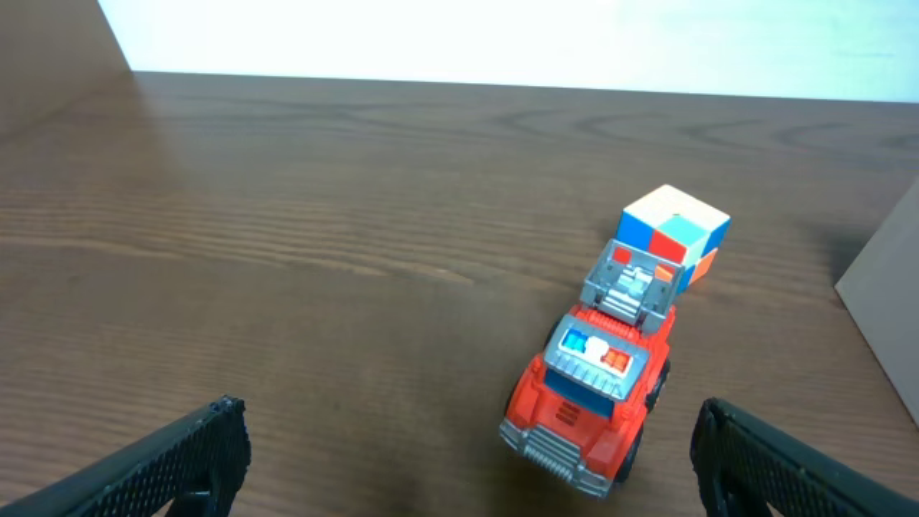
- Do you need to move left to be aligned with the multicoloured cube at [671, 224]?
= No.
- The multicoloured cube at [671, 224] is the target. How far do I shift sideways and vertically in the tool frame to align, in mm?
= 132 to the right; 37 down
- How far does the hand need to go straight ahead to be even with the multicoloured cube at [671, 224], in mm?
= 203
